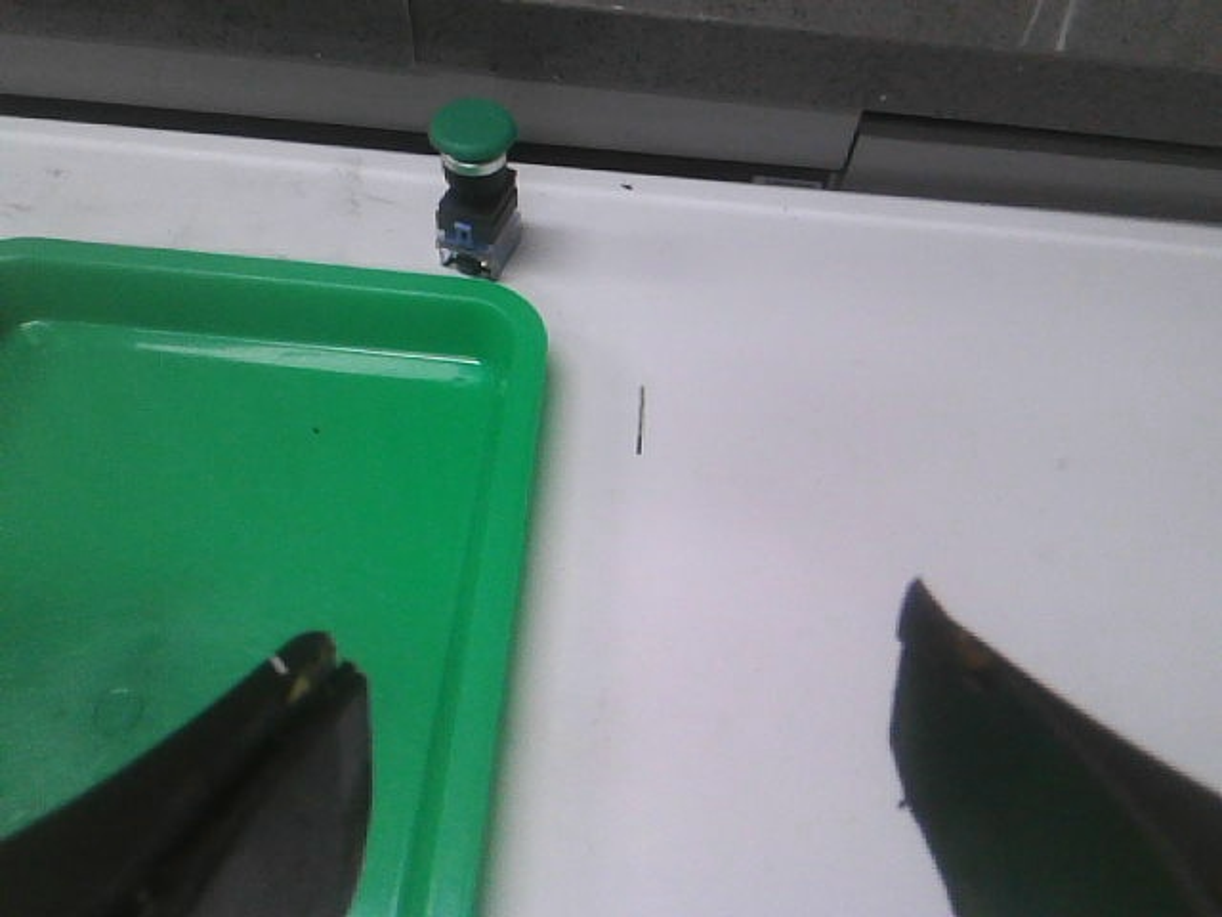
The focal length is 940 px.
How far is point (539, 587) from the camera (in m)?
0.361
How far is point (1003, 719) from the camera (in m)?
0.086
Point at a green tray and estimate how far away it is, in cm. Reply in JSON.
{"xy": [256, 453], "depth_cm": 38.7}
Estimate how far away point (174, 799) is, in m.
0.076
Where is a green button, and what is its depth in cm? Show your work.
Location: (472, 128)
Endpoints: (430, 129), (516, 129)
Span in pixels = 516 - 430 = 86 px
True span ~ 3.6 cm
Depth = focal length * true span / span in pixels = 940 * 3.6 / 86 = 39.3 cm
